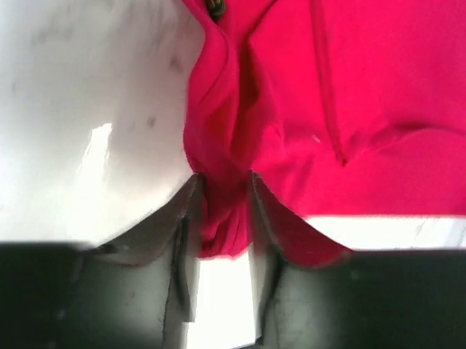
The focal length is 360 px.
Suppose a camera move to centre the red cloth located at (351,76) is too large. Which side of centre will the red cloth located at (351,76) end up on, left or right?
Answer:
left
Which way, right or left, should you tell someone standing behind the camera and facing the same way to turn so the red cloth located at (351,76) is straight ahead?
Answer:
right
